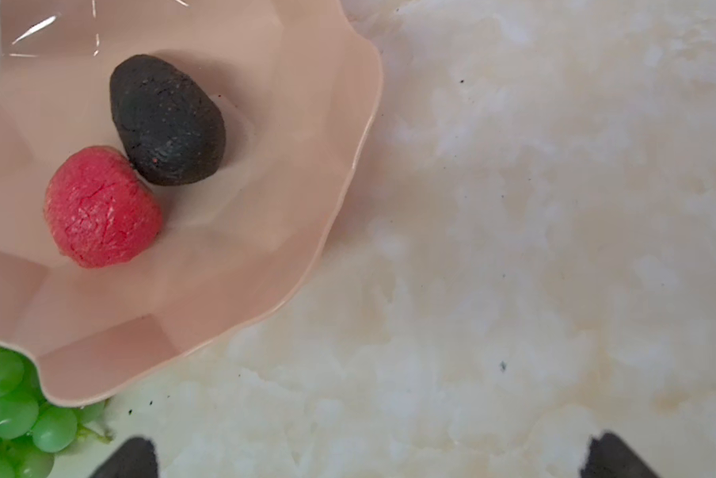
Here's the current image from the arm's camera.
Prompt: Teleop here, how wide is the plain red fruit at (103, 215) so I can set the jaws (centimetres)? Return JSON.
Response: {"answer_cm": 5.0}

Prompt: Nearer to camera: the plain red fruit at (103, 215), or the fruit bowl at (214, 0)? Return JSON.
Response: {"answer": "plain red fruit"}

